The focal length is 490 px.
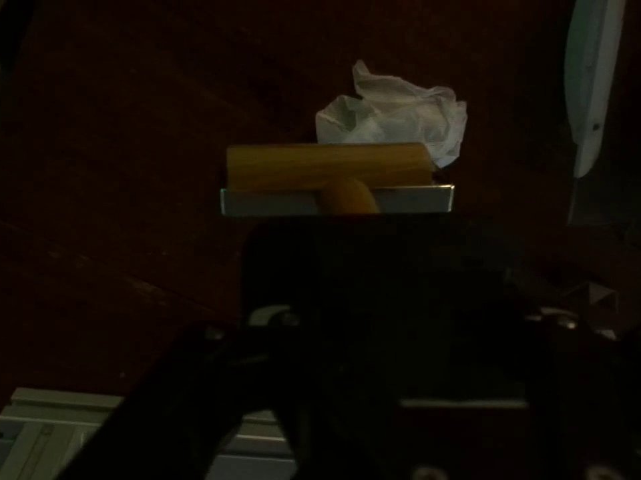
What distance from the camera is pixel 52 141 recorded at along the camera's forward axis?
351 mm

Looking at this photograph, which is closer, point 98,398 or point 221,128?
point 221,128

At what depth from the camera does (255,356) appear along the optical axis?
11.2 cm

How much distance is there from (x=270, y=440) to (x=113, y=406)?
0.143 meters

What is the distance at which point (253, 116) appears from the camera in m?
0.366

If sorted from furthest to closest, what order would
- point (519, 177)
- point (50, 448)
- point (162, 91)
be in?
point (519, 177)
point (50, 448)
point (162, 91)

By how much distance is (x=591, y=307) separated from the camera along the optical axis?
46.0 cm

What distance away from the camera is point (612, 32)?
34.8cm

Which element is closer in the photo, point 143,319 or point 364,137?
point 364,137

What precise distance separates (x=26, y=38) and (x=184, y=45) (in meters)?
0.104

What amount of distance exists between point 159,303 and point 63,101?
0.174 meters

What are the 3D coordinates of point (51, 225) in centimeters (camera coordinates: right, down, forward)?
(-20.9, -1.1, 37.4)

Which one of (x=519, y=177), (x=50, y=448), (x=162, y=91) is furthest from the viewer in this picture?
(x=519, y=177)

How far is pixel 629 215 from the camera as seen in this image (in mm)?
423

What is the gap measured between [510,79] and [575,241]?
165 mm

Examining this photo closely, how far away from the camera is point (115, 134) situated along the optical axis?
0.356 m

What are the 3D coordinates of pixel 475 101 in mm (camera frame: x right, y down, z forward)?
(122, -109, 390)

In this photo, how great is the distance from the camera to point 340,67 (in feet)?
1.190

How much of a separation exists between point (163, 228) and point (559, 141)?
1.092 feet

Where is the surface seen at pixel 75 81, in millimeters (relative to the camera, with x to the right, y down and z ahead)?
(-172, -111, 338)

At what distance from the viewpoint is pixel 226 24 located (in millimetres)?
339

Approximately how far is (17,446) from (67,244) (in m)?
0.159
